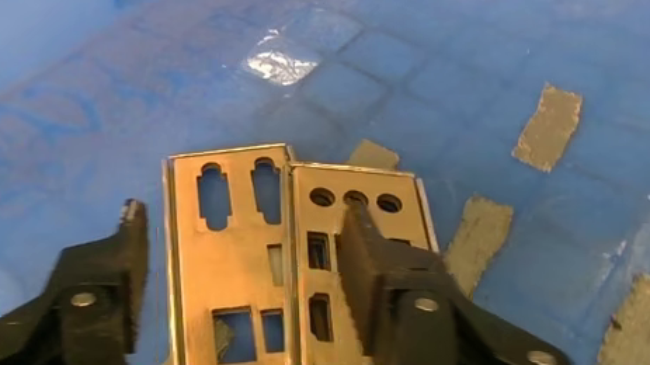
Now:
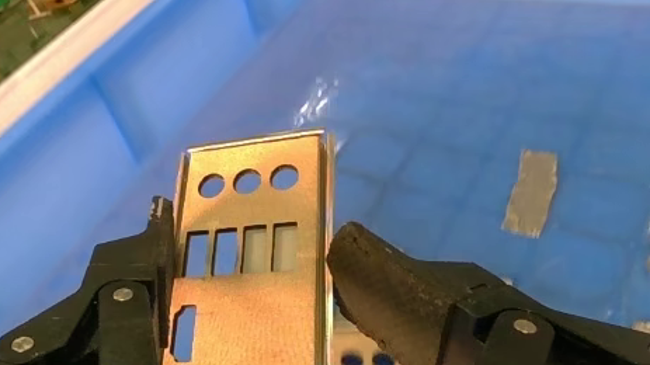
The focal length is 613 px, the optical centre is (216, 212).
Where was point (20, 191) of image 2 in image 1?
out of view
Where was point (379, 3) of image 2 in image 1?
out of view
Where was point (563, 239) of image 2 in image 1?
[575, 179]
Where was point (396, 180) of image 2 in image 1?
[404, 86]
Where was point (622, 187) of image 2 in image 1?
[646, 142]
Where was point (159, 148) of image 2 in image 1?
[145, 0]
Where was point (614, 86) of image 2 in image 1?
out of view
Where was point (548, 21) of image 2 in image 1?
out of view
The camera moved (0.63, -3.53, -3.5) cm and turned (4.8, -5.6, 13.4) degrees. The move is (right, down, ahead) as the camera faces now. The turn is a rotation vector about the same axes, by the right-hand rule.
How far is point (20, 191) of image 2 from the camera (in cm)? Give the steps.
Same point in image 1: out of view, so can't triangulate
Depth ≈ 28.7 cm
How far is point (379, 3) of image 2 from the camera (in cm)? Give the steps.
Same point in image 1: out of view, so can't triangulate
Depth ≈ 38.9 cm
